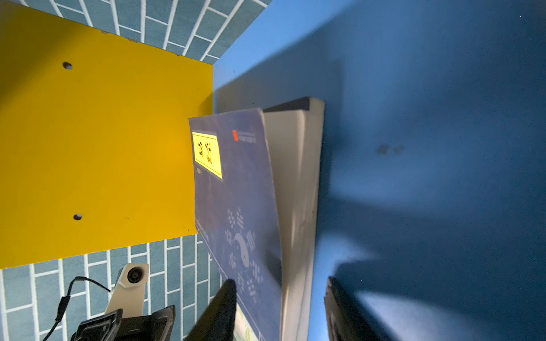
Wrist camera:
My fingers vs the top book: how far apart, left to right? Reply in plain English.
The TCP must translate sideways to align with the top book, by 0.9 cm to the left.
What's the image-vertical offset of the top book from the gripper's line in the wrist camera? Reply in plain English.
The TCP, moving up or down in the tool frame to center on the top book, needs to go 5.8 cm up.
